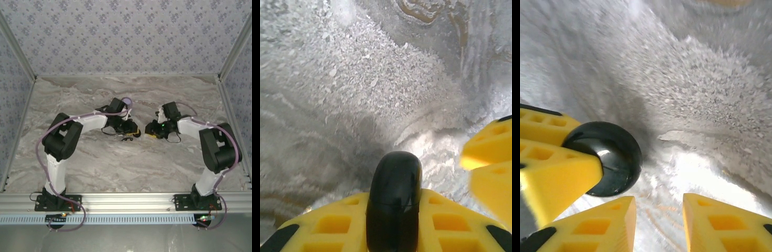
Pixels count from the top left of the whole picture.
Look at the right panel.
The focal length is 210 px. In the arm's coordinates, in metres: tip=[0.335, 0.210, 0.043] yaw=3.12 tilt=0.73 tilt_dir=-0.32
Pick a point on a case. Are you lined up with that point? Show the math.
Case: at (611, 157)
Where the gripper would land, going straight down: (693, 178)
Error right in the image ≈ -0.033 m
Error up in the image ≈ 0.013 m
Image right, in the arm's axes = (cos(yaw), sin(yaw)) = (cos(3.12), sin(3.12)) = (-1.000, 0.022)
Image up, in the arm's axes = (-sin(yaw), cos(yaw)) = (-0.022, -1.000)
Move = error right · image right + error up · image up = -0.033 · (-1.000, 0.022) + 0.013 · (-0.022, -1.000) = (0.033, -0.014) m
New position = tip + move = (0.335, 0.210) + (0.033, -0.014) = (0.368, 0.196) m
Length of the move = √(0.033² + (-0.014)²) = 0.036 m
Lined up (within 0.02 m)? 0.036 ≥ 0.02, so no
